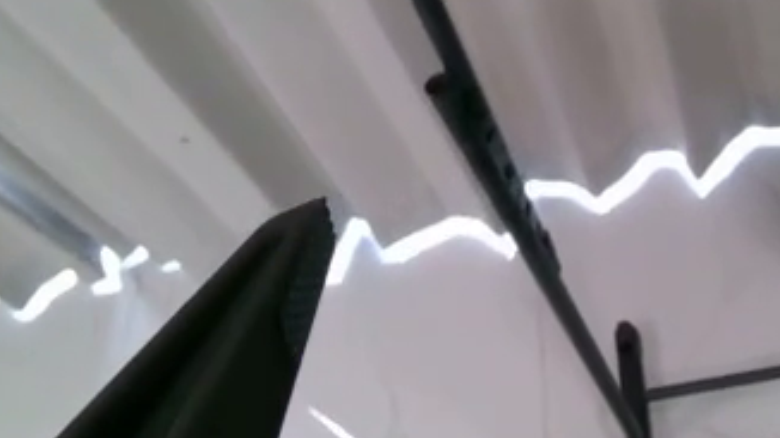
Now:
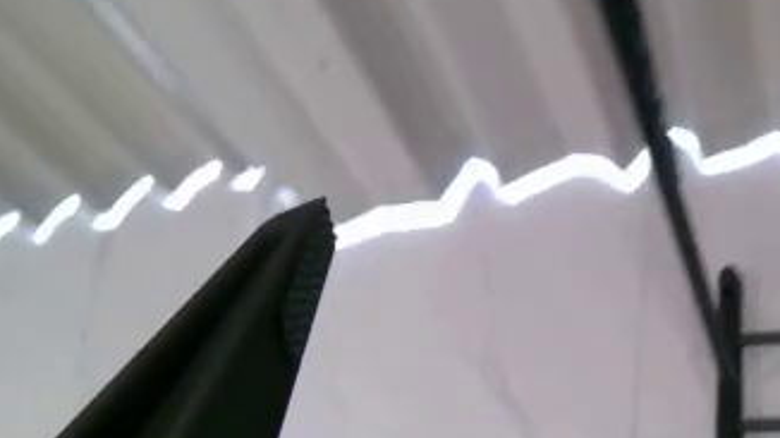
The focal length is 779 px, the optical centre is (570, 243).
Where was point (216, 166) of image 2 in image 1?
[69, 275]
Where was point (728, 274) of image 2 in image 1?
[626, 329]
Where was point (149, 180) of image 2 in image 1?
out of view
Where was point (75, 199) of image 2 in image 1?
out of view
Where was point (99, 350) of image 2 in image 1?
out of view
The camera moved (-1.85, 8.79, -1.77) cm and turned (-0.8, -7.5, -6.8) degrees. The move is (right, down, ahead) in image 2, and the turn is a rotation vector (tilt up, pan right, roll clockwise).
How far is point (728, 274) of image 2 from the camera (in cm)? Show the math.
Same point in image 1: (626, 329)
Lens distortion: small
With the camera's turn undone = (626, 329) rotated by (0.8, 7.5, 6.8) degrees = (719, 332)
Parallax in y = 332 - 274 = 58 px
Pixels from centre = 332 - 243 = 89 px
Depth = (focal length * move down - pixels from centre * move ahead) / parallax = (779 * 8.79 - 89 * (-1.77)) / 58 = (6847.41 - (-157.53)) / 58 = 7004.94 / 58 = 120.8 cm
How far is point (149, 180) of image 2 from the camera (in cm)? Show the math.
Same point in image 1: out of view, so can't triangulate
Depth by eye: about 165.3 cm
